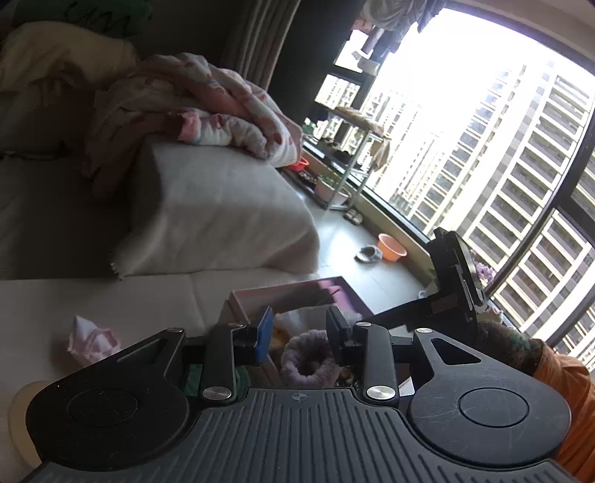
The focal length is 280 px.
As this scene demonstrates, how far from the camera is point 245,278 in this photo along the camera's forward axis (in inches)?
16.79

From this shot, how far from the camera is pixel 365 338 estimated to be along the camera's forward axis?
99mm

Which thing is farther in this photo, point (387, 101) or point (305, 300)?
point (387, 101)

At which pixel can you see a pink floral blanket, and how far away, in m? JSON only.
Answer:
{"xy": [208, 108], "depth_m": 0.448}

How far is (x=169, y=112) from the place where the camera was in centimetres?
41.4

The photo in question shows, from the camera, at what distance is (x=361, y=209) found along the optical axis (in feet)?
7.807

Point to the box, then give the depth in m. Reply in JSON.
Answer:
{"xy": [238, 306], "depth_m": 0.296}

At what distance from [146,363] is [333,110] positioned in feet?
7.989

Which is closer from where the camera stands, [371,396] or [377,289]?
[371,396]

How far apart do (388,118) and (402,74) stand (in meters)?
0.467

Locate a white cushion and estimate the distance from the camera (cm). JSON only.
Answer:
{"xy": [222, 207], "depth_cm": 34.4}

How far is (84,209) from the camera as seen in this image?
45.0 cm

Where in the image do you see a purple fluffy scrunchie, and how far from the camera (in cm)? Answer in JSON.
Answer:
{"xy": [306, 362], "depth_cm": 26.9}

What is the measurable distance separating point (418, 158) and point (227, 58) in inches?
78.07

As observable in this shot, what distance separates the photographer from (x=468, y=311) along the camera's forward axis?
0.214 metres

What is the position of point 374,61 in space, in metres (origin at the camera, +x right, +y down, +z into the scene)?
(0.712, -1.733, 2.120)

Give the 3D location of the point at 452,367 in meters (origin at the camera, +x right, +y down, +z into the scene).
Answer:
(0.044, 0.035, 0.066)

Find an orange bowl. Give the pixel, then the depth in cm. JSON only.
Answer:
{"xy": [391, 246], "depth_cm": 201.6}

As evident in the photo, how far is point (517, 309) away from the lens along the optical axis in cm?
157.6

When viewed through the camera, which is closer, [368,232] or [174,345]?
[174,345]

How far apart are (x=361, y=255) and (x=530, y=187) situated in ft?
4.771

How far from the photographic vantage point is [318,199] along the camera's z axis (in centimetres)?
231.4

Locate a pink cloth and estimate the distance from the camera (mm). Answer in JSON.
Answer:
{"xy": [91, 340], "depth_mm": 213}
